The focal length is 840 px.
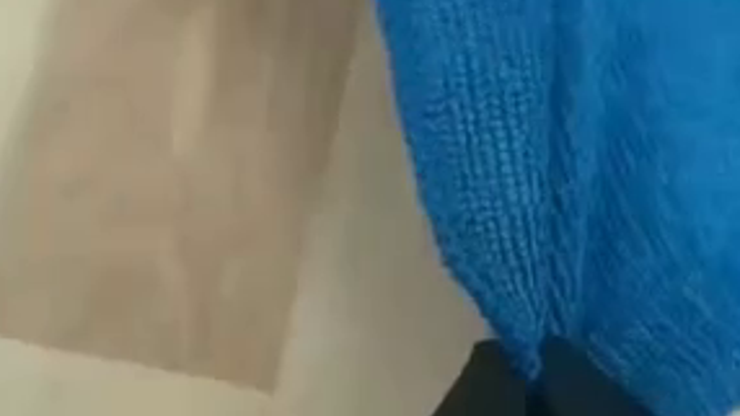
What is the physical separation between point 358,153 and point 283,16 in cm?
2.6

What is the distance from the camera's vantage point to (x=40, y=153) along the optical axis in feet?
0.429

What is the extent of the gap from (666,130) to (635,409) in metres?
0.066

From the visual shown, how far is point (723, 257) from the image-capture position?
129 millimetres

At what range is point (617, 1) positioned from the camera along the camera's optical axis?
0.458 feet

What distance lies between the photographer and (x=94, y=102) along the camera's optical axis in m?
0.133

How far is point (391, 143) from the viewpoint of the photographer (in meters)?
0.140

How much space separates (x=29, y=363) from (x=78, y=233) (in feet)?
0.066

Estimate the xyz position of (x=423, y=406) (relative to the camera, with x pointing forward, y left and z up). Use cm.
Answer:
(13.4, -0.9, -3.2)

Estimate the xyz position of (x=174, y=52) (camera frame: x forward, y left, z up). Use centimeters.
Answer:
(13.6, 3.1, 2.5)

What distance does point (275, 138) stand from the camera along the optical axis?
0.137 meters

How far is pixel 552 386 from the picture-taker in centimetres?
8.8

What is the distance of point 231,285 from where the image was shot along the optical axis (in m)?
0.132

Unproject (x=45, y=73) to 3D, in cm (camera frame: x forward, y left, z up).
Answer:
(13.3, 5.0, 2.1)

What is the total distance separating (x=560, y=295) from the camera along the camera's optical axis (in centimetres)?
11.9

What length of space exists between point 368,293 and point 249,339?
20 millimetres

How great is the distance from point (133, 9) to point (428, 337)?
0.231 feet

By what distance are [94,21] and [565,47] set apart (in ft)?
0.242
